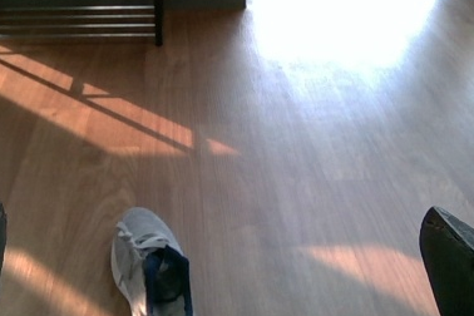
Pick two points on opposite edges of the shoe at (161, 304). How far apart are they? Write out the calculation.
Real span ≈ 6.6 cm
Opposite edges: (132, 310), (191, 300)
Span in the image = √((191 − 132)² + (310 − 300)²) = 60 px
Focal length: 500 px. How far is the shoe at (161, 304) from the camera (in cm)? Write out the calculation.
Depth = focal length × real span / span in the image = 500 × 6.6 / 60 = 55.0 cm
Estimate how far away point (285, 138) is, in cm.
92.5
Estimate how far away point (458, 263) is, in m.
0.087
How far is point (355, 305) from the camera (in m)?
0.643
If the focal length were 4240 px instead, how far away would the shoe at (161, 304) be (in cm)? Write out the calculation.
Depth = focal length × real span / span in the image = 4240 × 6.6 / 60 = 466.4 cm
